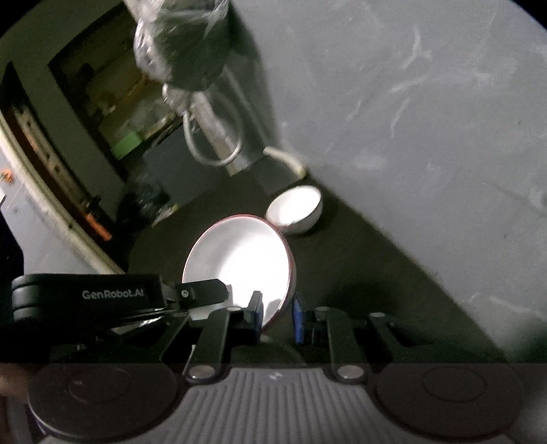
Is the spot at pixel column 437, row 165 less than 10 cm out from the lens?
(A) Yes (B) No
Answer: B
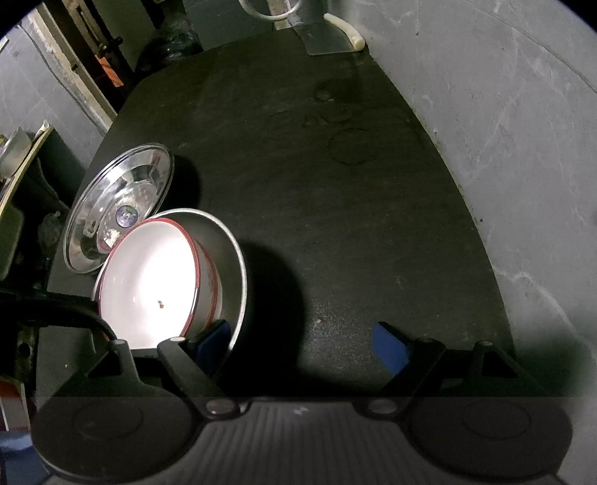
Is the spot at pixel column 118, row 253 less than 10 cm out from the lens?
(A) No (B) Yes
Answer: A
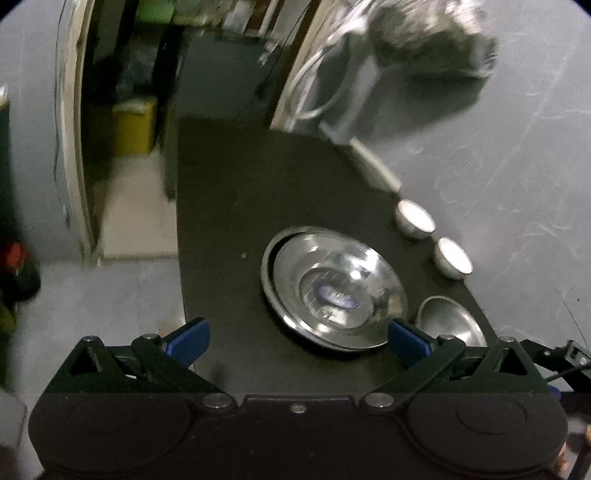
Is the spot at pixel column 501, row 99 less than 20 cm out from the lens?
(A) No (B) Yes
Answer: A
